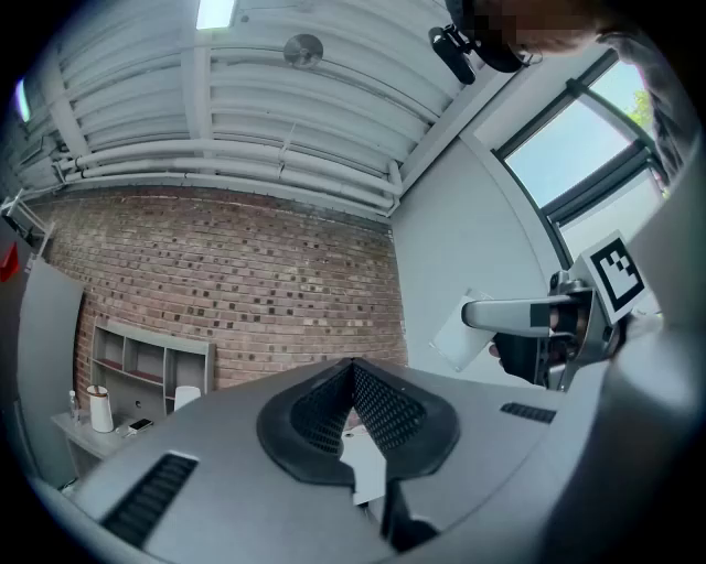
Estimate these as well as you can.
Looking at the spot at (209, 348) and the cup @ (463, 334), the one further back is the spot at (209, 348).
The spot at (423, 187) is at a depth of 4 feet.
From the lens, the spot at (385, 205) is about 5 feet away.
The camera sees the spot at (309, 241) at a depth of 4 feet.
A string stretched from the cup @ (463, 334) to the spot at (408, 297) would measure 4 feet.
The distance between the lens and the spot at (396, 303) is 5 feet.
The spot at (343, 296) has a depth from the camera of 4 feet.
The spot at (408, 297) is at a depth of 5 feet.
